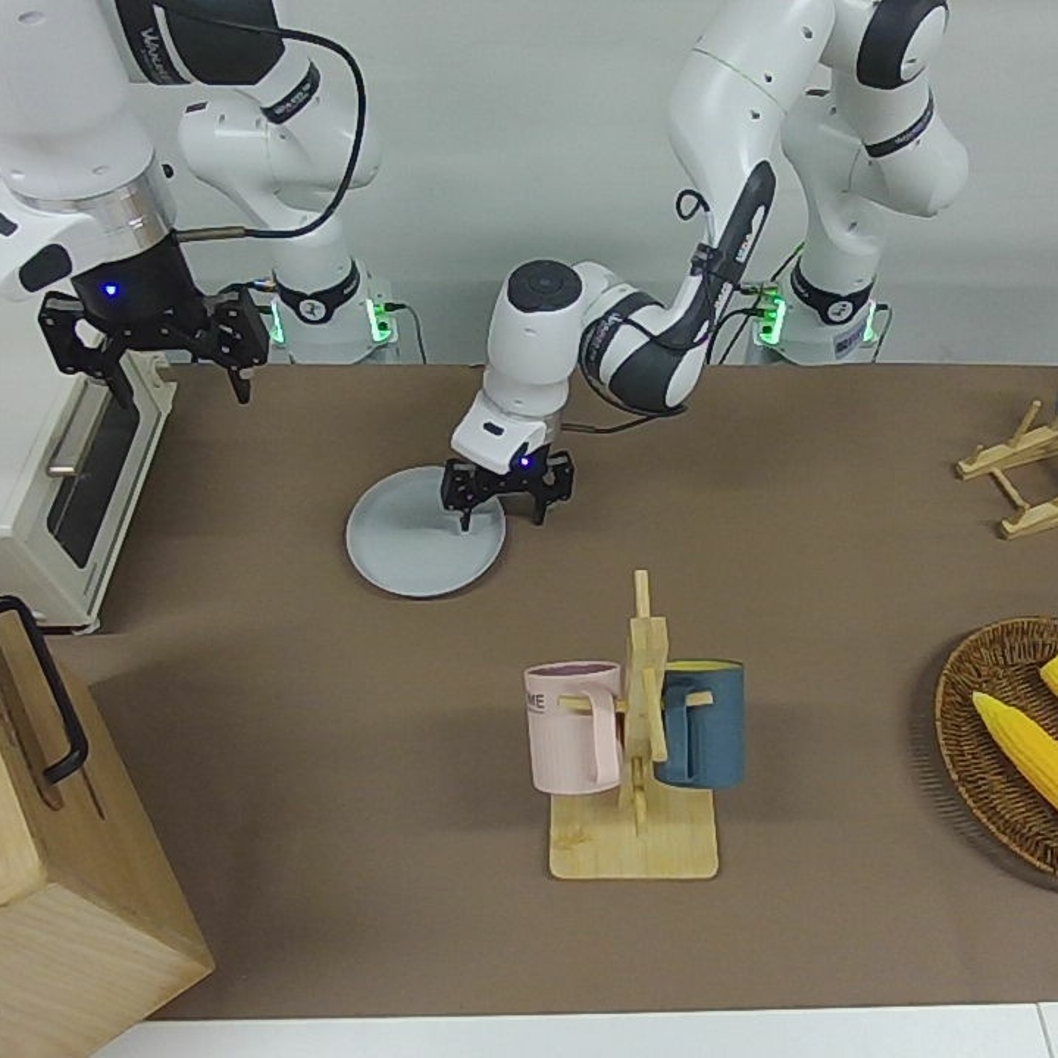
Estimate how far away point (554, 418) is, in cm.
91.5
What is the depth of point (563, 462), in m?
1.028
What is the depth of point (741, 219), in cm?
82.7
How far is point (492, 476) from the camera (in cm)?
100.1
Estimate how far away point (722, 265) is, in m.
0.840
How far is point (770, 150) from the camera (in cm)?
84.4
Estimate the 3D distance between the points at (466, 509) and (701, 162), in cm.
44.7
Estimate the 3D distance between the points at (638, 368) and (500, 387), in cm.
13.8
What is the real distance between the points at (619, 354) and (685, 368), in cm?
6.5
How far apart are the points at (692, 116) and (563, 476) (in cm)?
40.1
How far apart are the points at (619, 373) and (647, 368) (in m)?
0.033
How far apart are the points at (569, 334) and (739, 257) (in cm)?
18.0
